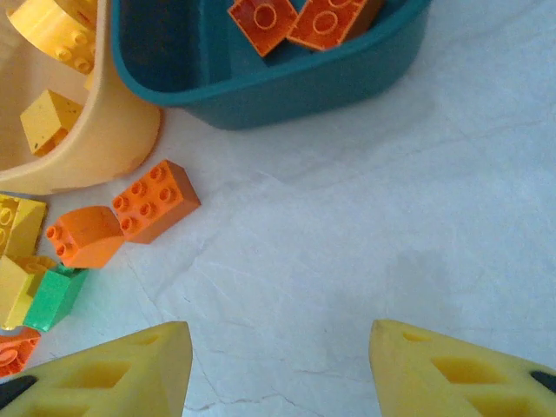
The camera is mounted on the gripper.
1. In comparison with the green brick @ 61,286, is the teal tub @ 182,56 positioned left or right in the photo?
right
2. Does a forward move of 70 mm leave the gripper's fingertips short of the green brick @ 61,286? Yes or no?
Yes
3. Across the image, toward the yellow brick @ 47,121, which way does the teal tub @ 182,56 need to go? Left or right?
left
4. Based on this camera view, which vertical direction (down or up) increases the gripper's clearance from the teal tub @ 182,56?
down
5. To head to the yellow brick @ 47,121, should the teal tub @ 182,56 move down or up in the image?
down
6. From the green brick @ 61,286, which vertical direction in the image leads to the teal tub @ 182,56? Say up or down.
up
